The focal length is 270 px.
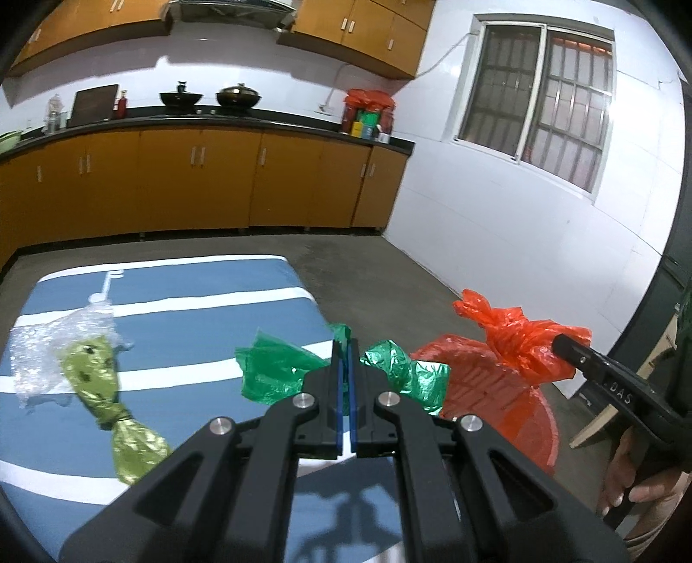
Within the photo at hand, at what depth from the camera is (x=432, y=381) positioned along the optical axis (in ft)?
0.457

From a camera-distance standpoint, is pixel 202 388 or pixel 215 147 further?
pixel 215 147

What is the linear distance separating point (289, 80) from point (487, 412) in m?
2.324

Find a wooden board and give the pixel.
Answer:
[606, 416]

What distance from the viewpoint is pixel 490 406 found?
1.335ft

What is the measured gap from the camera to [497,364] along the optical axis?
406mm

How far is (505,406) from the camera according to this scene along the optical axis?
1.257 feet

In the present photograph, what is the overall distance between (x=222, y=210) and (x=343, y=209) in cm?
88.1

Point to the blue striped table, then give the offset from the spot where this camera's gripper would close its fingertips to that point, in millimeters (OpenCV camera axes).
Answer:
(186, 303), offset (-233, -5, 211)

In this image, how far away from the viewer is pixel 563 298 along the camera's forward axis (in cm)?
106.0

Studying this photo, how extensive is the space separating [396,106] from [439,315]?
1843 mm

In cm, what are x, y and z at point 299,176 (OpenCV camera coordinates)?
(-30.1, -70.5, 162.9)

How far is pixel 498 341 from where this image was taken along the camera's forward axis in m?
0.208

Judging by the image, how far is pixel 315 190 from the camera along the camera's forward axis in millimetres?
1749

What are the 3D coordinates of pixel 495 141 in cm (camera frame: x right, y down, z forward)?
(107.9, -101.3, 148.0)

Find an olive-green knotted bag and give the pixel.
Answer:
(104,390)

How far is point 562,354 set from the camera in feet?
0.502

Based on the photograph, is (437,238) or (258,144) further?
(437,238)

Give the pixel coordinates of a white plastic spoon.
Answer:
(106,286)

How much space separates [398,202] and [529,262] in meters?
1.190

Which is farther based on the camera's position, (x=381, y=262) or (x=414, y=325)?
(x=381, y=262)

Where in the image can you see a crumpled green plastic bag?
(277, 368)

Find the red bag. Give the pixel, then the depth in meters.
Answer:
(519, 342), 0.191 meters
